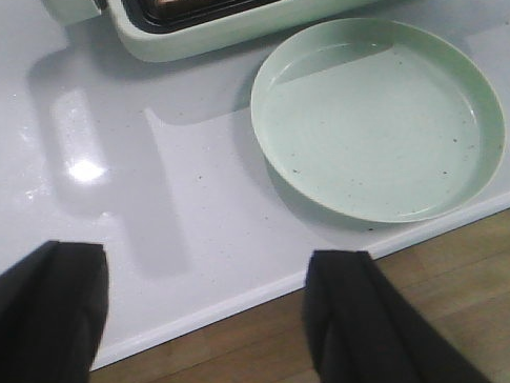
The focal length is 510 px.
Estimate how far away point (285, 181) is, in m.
0.382
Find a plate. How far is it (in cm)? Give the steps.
Location: (379, 120)
Opposite edges: (252, 120), (503, 120)
Size in the image = 503 - 252 = 251 px
Actual size ≈ 18.4 cm
Depth = focal length * actual size / size in the image = 510 * 18.4 / 251 = 37.4 cm
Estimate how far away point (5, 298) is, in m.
0.087
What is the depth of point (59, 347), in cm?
8.4
